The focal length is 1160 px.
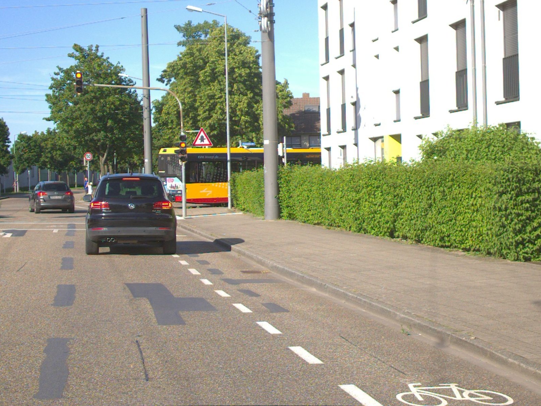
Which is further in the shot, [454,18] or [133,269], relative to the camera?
[454,18]

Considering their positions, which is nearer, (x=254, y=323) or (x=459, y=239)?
(x=254, y=323)

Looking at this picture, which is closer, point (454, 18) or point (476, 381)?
point (476, 381)

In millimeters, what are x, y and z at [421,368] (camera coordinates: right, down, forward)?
(1200, 1305, 9203)

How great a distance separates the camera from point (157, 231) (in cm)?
2271

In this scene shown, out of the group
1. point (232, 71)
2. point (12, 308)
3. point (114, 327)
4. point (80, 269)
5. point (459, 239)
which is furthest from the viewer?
point (232, 71)

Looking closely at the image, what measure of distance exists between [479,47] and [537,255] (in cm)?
1340

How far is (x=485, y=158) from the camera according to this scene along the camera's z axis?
2221 centimetres

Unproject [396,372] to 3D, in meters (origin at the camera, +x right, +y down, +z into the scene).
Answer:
(1.00, 1.33, 9.17)

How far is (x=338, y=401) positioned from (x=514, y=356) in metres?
2.06

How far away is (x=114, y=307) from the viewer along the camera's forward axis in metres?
13.5

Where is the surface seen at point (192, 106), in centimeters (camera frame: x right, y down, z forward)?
(-503, -623, 7486)

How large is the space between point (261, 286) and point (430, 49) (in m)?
19.8

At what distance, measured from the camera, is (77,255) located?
74.2ft

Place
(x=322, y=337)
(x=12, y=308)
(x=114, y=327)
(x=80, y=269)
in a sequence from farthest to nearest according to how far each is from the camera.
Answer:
(x=80, y=269) > (x=12, y=308) > (x=114, y=327) > (x=322, y=337)

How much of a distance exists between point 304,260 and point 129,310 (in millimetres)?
6666

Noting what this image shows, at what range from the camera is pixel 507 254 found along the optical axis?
1818cm

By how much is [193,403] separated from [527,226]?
10.5 meters

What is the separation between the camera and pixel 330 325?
11951 mm

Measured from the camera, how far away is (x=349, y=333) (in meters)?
11.4

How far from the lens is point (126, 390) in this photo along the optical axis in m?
8.26

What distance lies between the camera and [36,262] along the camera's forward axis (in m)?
20.6

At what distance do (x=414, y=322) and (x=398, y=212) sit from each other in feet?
41.2
